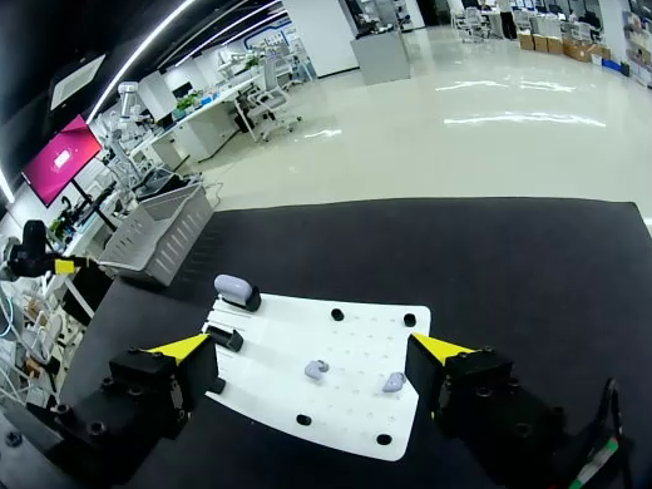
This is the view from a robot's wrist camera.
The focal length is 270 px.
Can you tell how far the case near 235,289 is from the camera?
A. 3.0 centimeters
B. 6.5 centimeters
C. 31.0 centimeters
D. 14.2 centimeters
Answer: C.
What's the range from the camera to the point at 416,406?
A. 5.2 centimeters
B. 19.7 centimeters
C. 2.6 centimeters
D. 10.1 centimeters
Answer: B.
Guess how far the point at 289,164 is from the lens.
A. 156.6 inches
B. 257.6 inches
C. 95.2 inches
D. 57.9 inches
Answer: C.
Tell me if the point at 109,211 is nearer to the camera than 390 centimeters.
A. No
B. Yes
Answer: B.
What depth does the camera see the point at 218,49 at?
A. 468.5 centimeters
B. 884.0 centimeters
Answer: A.
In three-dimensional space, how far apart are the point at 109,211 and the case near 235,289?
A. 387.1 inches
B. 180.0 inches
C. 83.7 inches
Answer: C.
